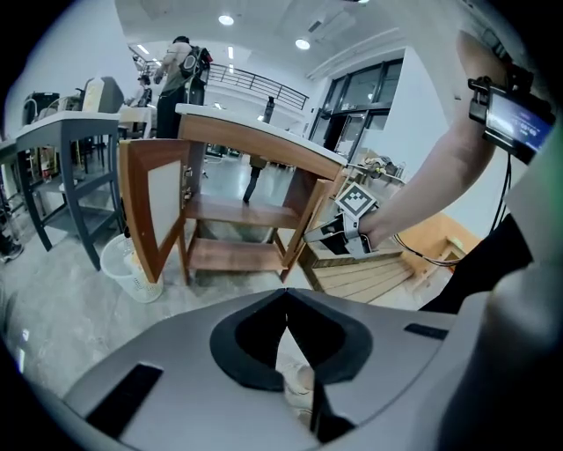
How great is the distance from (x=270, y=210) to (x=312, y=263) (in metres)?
0.48

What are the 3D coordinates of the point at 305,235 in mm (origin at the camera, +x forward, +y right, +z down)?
(344, 57, 25)

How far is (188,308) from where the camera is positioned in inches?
19.50

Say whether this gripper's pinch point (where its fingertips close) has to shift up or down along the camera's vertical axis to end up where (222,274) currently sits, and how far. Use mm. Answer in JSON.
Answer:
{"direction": "down", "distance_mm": 232}

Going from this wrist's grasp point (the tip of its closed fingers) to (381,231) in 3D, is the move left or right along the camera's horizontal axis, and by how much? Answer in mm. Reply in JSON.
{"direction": "right", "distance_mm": 195}

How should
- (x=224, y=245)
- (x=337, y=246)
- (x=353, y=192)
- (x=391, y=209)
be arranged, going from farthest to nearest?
(x=224, y=245) > (x=337, y=246) > (x=353, y=192) > (x=391, y=209)

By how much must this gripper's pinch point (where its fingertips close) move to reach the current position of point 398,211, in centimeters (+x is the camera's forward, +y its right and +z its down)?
(10.6, 21.9, -8.2)

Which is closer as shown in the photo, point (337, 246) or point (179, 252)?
point (337, 246)

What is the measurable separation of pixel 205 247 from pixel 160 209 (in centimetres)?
51.2

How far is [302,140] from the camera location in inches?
15.39

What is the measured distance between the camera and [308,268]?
0.93 metres

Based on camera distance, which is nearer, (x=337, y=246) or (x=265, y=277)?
(x=337, y=246)

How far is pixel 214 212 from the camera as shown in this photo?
19.86 inches

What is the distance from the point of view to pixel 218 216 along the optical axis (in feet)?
1.62

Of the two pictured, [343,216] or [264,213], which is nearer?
[343,216]

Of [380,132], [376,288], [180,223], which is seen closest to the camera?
[180,223]

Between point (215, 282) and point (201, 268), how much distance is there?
0.464 ft

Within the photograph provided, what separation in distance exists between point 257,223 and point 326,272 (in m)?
0.64

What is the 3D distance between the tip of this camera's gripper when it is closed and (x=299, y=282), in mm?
833

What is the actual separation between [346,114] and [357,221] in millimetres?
4916

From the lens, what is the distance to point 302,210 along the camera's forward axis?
2.331 feet

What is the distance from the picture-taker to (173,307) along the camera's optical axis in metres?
0.46

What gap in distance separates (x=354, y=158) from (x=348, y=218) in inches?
149.57

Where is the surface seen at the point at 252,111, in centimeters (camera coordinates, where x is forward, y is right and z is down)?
(425.5, -122.3, -453.5)

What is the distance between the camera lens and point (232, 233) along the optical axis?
1052mm

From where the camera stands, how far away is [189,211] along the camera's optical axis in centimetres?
44.8

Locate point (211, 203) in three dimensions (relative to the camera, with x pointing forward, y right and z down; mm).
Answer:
(554, -325, -100)
